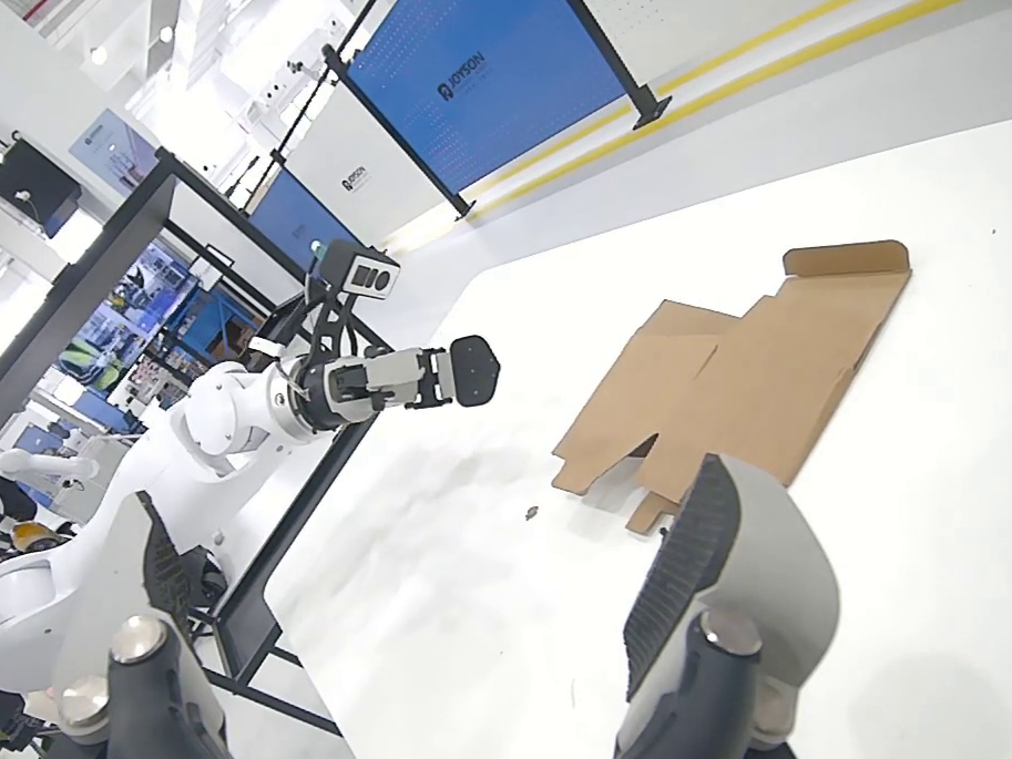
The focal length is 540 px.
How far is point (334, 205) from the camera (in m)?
3.211
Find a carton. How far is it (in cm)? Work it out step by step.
Position in the image: (747, 377)
Edges: (630, 529), (821, 246)
Span in the image = √((821 − 630)² + (529 − 246)²) = 341 px
True span ≈ 22.8 cm
Depth = focal length × true span ÷ span in the image = 540 × 22.8 ÷ 341 = 36.1 cm
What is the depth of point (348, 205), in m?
3.166
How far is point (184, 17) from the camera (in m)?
4.420
